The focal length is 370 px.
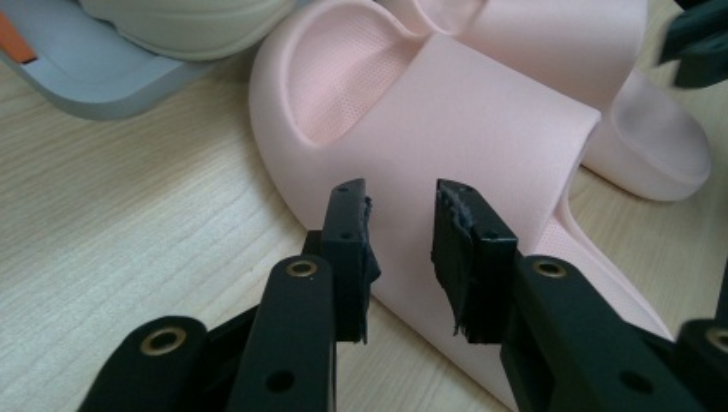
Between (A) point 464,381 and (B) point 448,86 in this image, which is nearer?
(B) point 448,86

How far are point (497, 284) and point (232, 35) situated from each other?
0.139 m

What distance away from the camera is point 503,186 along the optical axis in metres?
0.109

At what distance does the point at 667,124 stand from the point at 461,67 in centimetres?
23.2

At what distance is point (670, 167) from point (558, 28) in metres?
0.150

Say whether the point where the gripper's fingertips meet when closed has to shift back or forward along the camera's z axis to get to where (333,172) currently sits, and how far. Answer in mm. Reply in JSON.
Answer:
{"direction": "forward", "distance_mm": 20}

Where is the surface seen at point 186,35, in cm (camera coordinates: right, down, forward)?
(-7.0, -6.7, 14.6)

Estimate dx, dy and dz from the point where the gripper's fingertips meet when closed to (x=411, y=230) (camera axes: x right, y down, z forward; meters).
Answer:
(0.005, 0.002, 0.006)

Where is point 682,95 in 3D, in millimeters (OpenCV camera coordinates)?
(294, -101, 339)

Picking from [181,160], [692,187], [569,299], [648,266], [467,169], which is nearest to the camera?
[569,299]

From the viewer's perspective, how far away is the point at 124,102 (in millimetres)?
149

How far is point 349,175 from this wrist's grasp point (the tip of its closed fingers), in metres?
0.026

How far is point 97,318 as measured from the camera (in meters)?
0.127

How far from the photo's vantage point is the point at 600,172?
0.817 feet

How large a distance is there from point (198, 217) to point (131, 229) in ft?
0.079

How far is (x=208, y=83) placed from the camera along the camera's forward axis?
0.175m

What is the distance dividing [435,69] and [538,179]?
2.43 inches

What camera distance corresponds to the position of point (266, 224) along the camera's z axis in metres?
0.160

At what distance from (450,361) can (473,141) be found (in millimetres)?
100

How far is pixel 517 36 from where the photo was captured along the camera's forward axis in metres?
0.184

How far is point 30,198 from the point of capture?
0.133 meters

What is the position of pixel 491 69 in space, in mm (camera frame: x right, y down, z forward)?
(51, -53, 145)

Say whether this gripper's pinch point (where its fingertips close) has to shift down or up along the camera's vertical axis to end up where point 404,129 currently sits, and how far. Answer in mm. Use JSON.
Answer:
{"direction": "up", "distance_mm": 34}

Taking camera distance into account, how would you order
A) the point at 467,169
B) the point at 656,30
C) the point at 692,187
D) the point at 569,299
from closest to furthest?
1. the point at 569,299
2. the point at 467,169
3. the point at 692,187
4. the point at 656,30

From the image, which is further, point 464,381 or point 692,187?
point 692,187

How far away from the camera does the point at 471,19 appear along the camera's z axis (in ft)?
0.600
